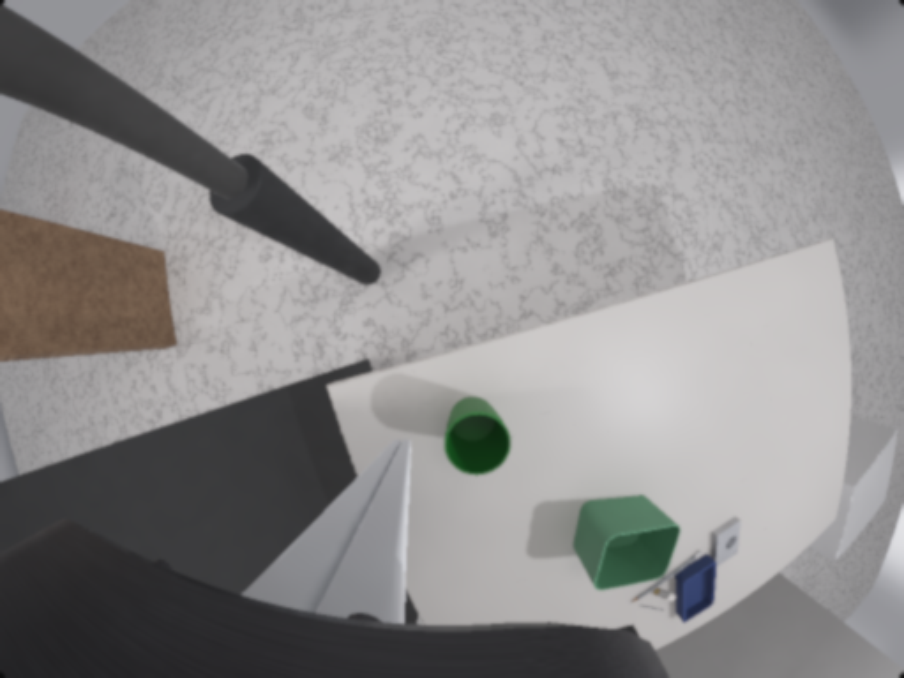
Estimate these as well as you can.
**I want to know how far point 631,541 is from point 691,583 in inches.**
7.8

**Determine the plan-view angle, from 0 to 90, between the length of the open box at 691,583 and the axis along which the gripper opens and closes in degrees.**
72

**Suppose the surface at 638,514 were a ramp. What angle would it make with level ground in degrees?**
90

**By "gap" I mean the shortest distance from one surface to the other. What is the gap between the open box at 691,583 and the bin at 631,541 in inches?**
5.3

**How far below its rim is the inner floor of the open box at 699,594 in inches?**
0.9

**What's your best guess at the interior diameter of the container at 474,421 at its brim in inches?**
2.2

